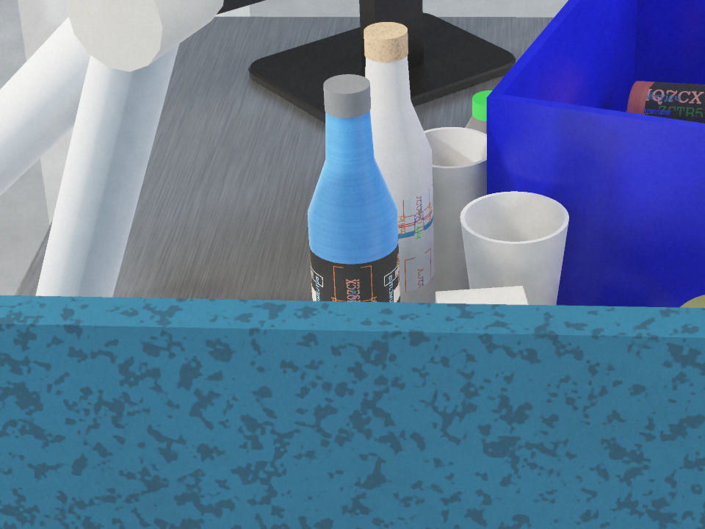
### Tell me the distance between the camera and the cup at <515, 258>. Roughly is fine. Reply in plain English.
The cup at <515, 258> sits about 1215 mm away.

### Where along the depth axis is pixel <159, 161>, counting from the camera? Roughly is fine. Reply in plain English.
I'd say 1570 mm.

### What depth does the camera see pixel <621, 256> at? Roughly is fine. Reply in plain English.
The camera is 1277 mm from pixel <621, 256>.

### Quick sanity check: pixel <624, 491> more than 1600 mm out from the camera? True or false?
False

### Say the depth of pixel <114, 445>. Roughly is fine. Reply in plain English.
Maybe 676 mm.

### Is pixel <376, 486> nearer to the camera than pixel <106, 177>, or the other way round? Reply in plain English.
Pixel <376, 486>, it seems.

### Distance of pixel <703, 355> from camera < 1000 mm? True or false?
True

### How long would a straight line from the cup at <515, 258> to pixel <106, 177> be? Roughly is fine. Reply in plain English.
I get 376 mm.

